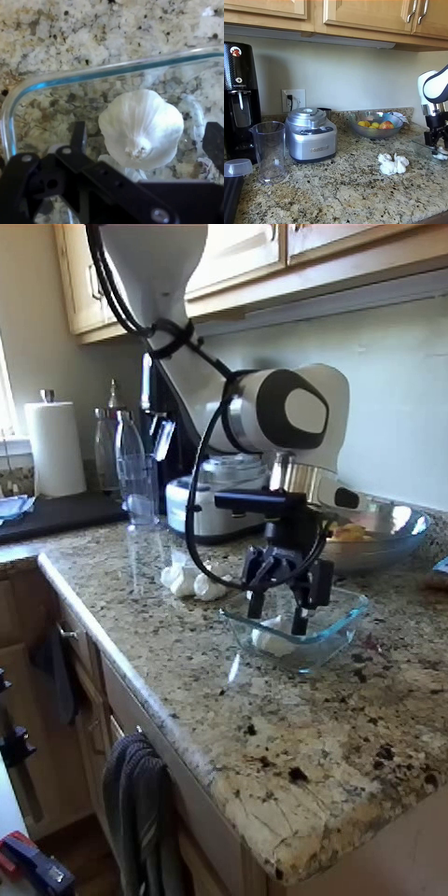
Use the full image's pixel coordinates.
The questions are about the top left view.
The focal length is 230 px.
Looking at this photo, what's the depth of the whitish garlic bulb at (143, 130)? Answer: ~15.9 cm
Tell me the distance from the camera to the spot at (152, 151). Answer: ~16.0 cm
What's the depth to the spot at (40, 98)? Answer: ~20.4 cm
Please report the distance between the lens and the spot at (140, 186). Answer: ~8.5 cm
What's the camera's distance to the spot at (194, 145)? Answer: ~19.6 cm
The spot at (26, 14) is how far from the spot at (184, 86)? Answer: ~15.6 cm
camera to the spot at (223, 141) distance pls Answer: ~13.9 cm
